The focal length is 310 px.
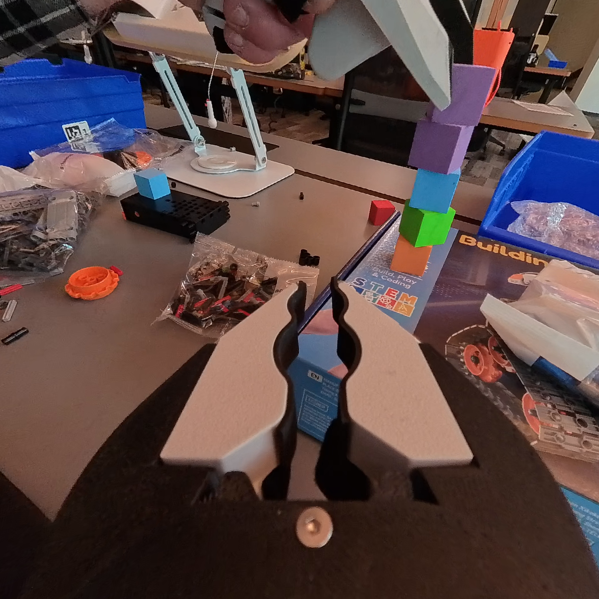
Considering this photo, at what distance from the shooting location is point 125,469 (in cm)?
6.1

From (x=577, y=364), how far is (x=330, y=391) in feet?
0.40

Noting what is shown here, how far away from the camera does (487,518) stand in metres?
0.05

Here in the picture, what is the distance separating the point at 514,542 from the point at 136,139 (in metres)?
0.61

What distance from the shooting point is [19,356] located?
0.23 meters

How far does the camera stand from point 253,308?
27.4 cm

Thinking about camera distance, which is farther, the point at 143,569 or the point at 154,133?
the point at 154,133

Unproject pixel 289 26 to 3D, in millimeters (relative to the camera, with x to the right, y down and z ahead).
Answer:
(-4, -156, 186)

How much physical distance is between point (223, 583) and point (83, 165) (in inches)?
20.40

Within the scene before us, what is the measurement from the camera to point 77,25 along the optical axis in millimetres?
198

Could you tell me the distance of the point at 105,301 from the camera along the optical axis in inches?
11.12

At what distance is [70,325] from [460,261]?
321mm

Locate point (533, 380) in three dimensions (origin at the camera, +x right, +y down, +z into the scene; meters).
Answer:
(0.127, 0.045, 0.158)

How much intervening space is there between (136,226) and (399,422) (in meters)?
0.40

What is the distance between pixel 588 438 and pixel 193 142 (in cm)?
63.8

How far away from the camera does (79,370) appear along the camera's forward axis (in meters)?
0.23

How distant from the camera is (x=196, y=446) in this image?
0.214 feet

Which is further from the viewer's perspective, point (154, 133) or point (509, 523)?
point (154, 133)

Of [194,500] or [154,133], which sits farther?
[154,133]

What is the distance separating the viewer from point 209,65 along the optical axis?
193.6 centimetres

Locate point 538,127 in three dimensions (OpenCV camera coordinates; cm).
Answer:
(100.5, -71.4, 126.9)
